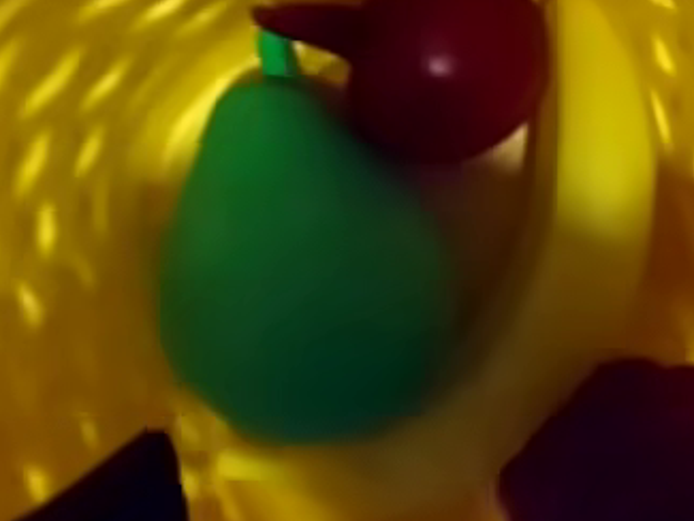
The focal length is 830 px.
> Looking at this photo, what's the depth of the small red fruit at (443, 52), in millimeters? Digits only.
156
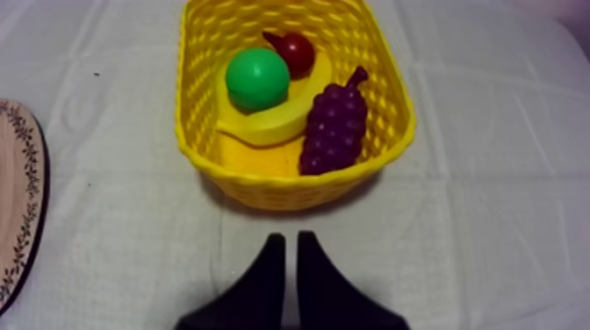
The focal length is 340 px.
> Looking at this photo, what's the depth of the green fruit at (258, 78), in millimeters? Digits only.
307
